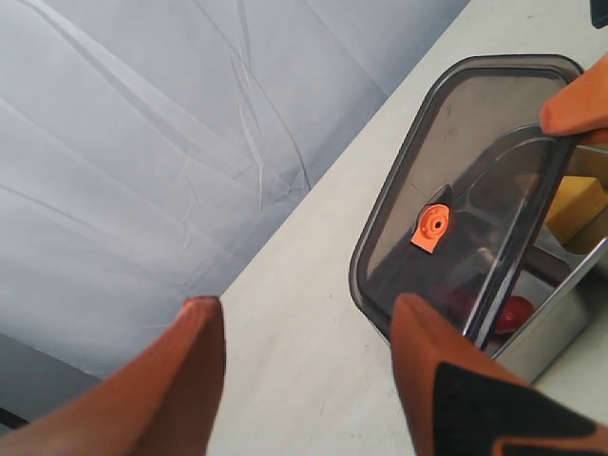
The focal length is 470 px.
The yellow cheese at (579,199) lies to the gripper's right.
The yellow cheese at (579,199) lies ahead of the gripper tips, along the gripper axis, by 24.4 centimetres.
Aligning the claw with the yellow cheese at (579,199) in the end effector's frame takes 21.3 centimetres right and 5.2 centimetres down.
